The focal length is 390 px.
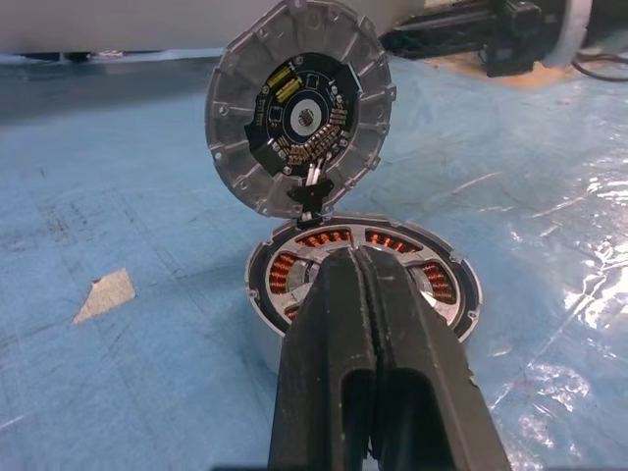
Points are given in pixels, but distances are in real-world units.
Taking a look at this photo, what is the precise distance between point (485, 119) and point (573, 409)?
0.333m

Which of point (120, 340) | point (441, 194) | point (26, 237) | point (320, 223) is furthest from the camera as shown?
point (441, 194)

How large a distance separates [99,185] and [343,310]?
258mm

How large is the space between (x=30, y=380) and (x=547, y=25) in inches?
12.20

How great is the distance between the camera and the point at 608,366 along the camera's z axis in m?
0.158

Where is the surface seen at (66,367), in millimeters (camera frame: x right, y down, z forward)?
(-97, 51, 150)

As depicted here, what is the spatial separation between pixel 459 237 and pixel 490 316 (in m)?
0.062

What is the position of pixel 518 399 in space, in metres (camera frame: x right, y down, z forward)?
(0.078, 0.062, 0.145)

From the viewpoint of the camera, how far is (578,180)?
294mm

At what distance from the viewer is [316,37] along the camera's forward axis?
0.521ft

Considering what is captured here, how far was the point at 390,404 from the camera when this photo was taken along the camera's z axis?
0.209 feet

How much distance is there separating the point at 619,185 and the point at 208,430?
1.089ft

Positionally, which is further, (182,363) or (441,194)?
(441,194)

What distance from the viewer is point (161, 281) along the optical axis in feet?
0.635

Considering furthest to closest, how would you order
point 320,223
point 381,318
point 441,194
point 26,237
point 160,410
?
point 441,194 > point 26,237 > point 320,223 > point 160,410 > point 381,318

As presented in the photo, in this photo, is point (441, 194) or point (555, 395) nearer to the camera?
point (555, 395)

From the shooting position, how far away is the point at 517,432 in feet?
0.443

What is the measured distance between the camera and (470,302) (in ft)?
0.495

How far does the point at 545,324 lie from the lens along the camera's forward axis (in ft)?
0.580

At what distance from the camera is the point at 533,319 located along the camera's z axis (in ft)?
0.586

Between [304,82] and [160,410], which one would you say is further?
[304,82]

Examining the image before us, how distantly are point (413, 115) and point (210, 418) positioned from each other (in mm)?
366

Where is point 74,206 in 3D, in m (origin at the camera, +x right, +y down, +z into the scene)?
(-0.154, -0.020, 0.246)
